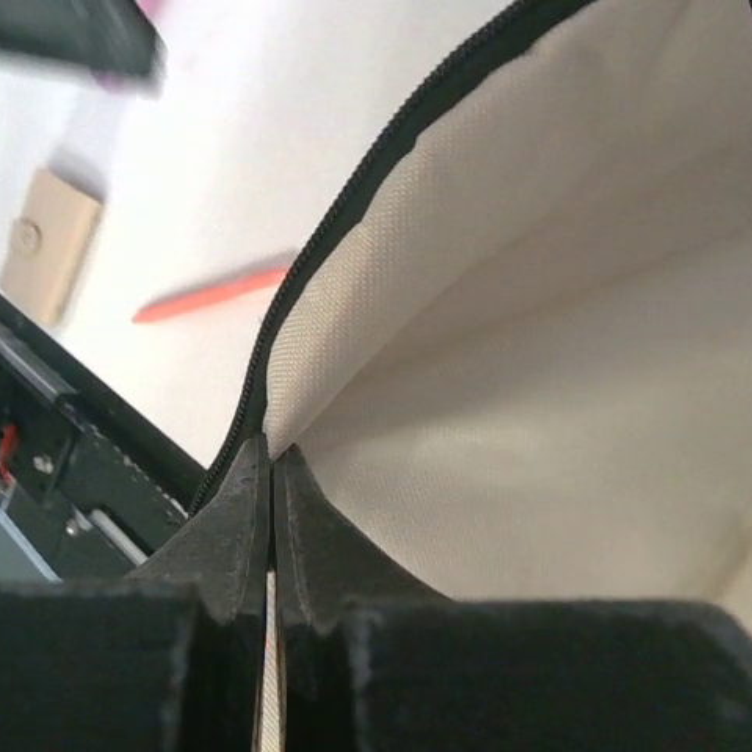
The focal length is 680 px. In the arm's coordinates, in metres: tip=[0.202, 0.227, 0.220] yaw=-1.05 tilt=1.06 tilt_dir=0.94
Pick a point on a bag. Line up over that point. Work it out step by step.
Bag: pixel (668, 469)
Where the gripper would land: (536, 425)
Gap right in the image: about 0.061 m
Gap up in the image: about -0.013 m
Image right, in the arm's axes = (cos(yaw), sin(yaw)) = (cos(-1.05), sin(-1.05)) = (0.498, -0.867)
Image up, in the arm's axes = (-sin(yaw), cos(yaw)) = (0.867, 0.498)
Move = gap right * image right + gap up * image up = 0.061 * (0.498, -0.867) + (-0.013) * (0.867, 0.498) = (0.019, -0.059) m
Target = tip + move = (0.202, 0.227) + (0.019, -0.059) = (0.221, 0.168) m
Distance to move = sqrt(0.019^2 + (-0.059)^2) = 0.062 m
Lined up before the move (within 0.02 m)? 0.062 >= 0.02, so no
